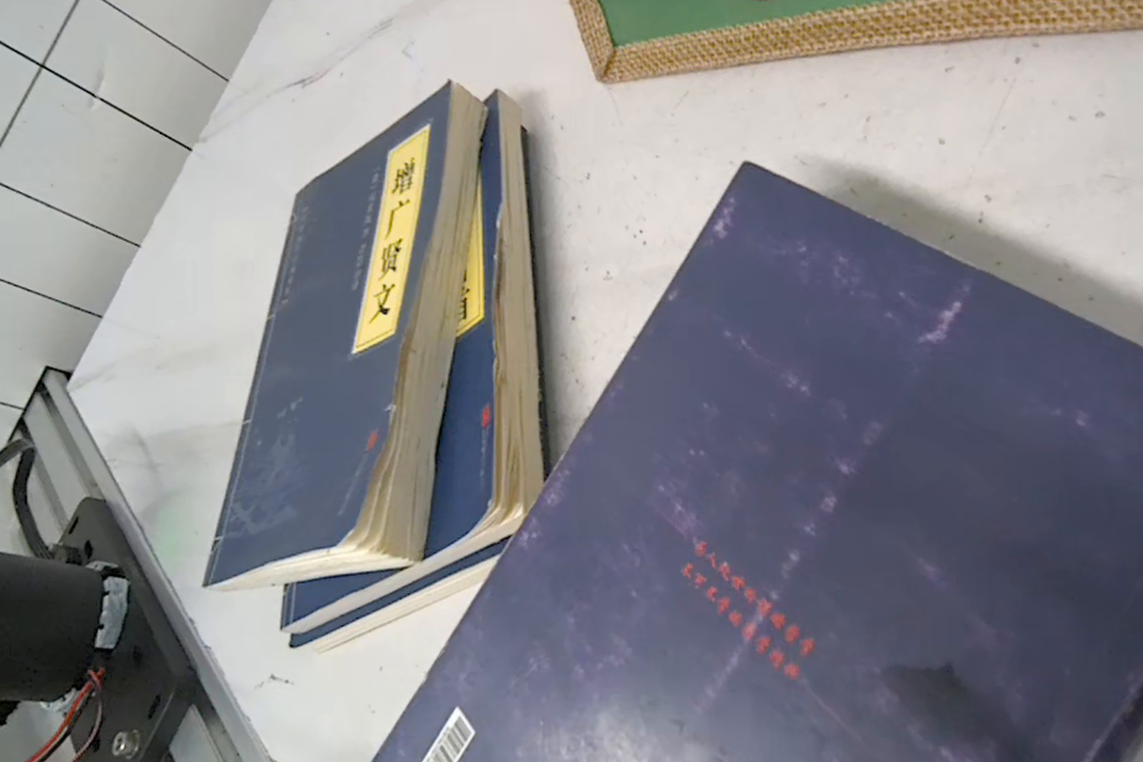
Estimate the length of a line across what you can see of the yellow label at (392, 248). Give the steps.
Real size ~ 9.0 cm
Edges: (375, 344), (413, 134)
Size in pixels = sqrt((413 - 375)**2 + (344 - 134)**2) = 213 px
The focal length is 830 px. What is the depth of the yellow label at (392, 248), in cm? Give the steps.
Distance = focal length * real size / size in pixels = 830 * 9.0 / 213 = 35.1 cm
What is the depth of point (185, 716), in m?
0.374
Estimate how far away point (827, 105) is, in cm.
27.8
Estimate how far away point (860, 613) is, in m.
0.182
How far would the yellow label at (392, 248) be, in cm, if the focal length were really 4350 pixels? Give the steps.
Distance = focal length * real size / size in pixels = 4350 * 9.0 / 213 = 183.8 cm
